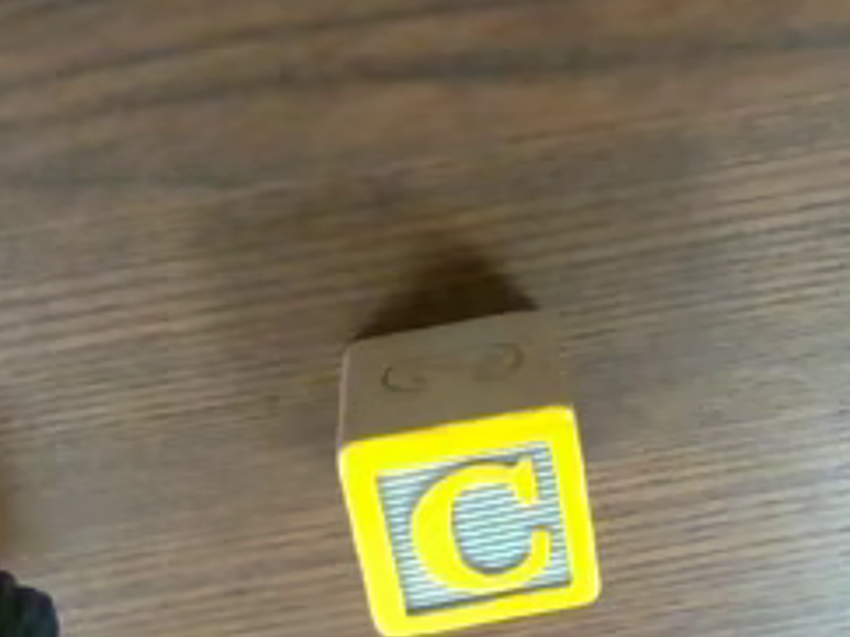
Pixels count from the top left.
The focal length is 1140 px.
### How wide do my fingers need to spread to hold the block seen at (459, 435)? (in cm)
3 cm.

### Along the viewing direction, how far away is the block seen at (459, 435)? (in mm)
139 mm.

